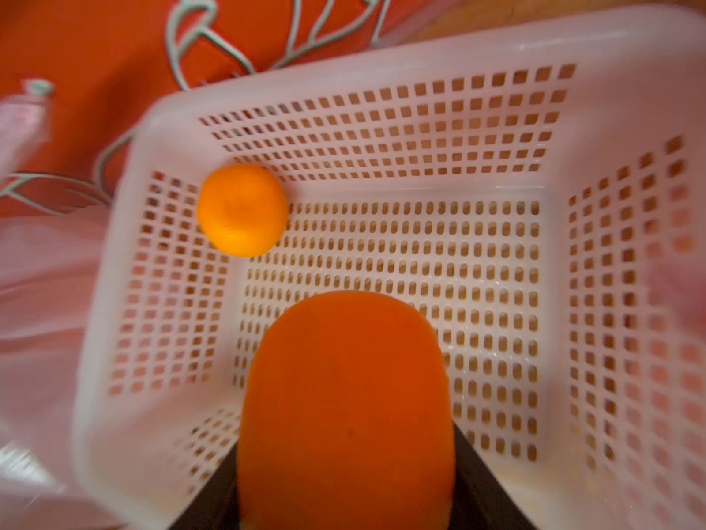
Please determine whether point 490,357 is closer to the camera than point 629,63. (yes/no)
no

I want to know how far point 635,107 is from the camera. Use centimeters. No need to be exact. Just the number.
15

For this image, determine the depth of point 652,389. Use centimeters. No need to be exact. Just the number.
14

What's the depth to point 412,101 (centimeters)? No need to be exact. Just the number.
18

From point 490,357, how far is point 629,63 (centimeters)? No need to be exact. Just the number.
17

